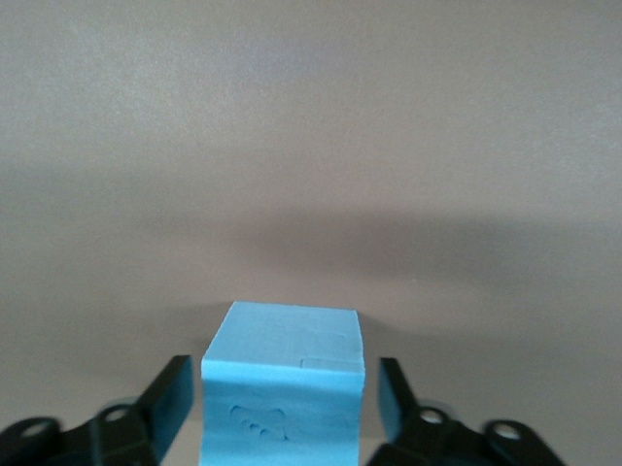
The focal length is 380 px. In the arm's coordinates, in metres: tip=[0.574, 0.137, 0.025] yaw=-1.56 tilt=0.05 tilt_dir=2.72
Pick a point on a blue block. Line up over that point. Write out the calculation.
Blue block: at (283, 387)
Spot straight below the gripper: (288, 371)
Offset right in the image ≈ 0.000 m
Offset up in the image ≈ 0.010 m (as if seen from straight overhead; perspective puts the point's pixel below the landing spot)
Image right, in the arm's axes = (cos(yaw), sin(yaw)) = (cos(-1.56), sin(-1.56)) = (0.011, -1.000)
Image up, in the arm's axes = (-sin(yaw), cos(yaw)) = (1.000, 0.011)
Move = offset right × image right + offset up × image up = 0.000 × (0.011, -1.000) + 0.010 × (1.000, 0.011) = (0.010, 0.000) m
Goal = tip + move = (0.574, 0.137) + (0.010, 0.000) = (0.584, 0.137) m
Distance to move = √(0.010² + 0.000²) = 0.010 m
Lined up already (within 0.02 m)? 0.010 < 0.02, so yes
